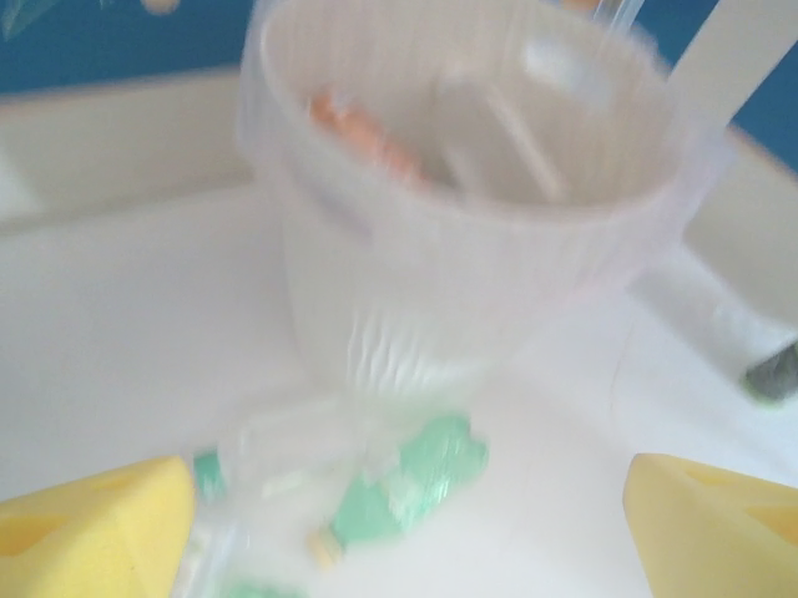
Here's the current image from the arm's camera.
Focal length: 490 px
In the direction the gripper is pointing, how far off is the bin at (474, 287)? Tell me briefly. 16.2 centimetres from the fingertips.
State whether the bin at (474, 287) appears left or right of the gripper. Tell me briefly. right
